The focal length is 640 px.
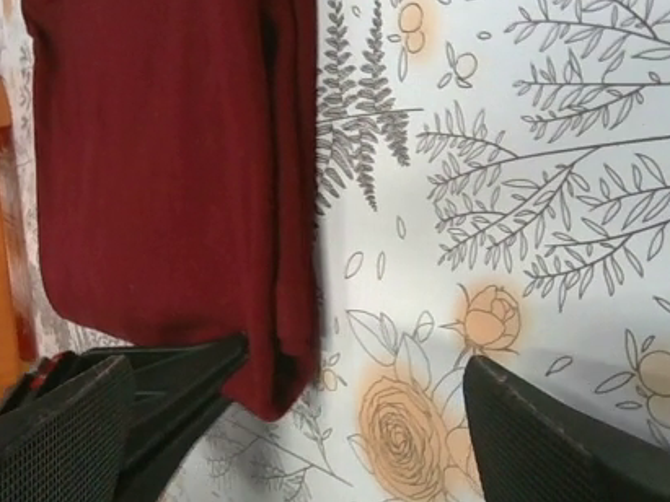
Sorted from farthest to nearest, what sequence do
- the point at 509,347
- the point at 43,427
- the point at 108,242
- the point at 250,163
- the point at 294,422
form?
the point at 108,242 → the point at 294,422 → the point at 250,163 → the point at 509,347 → the point at 43,427

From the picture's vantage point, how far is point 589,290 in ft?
0.47

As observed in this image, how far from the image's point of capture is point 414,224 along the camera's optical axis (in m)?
0.18

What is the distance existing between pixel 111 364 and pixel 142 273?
0.17 m

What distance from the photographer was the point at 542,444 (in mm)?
103

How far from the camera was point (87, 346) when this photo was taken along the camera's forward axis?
48.0 cm

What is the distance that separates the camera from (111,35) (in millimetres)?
302

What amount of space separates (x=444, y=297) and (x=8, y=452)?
4.76 inches

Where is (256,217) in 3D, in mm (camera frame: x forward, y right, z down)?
(212, -26, -11)

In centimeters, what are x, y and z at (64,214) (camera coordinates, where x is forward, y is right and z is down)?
(37.4, -16.1, -2.2)

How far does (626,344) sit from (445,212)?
58mm

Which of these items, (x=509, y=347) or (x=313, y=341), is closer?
(x=509, y=347)

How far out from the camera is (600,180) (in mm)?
139

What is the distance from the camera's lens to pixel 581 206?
143 millimetres

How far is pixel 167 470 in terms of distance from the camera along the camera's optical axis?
0.760 ft

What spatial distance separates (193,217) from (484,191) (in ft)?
0.45

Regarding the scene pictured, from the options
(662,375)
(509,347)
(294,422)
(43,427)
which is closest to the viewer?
(43,427)

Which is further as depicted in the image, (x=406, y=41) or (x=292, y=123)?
(x=292, y=123)

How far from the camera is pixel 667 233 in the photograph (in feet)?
0.42

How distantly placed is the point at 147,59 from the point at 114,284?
11.6 centimetres

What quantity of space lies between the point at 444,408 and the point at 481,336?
2.7 centimetres

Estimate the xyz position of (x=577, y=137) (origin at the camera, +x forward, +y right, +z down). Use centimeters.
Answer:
(14.2, 5.2, -2.4)

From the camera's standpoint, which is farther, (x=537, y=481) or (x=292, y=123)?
(x=292, y=123)
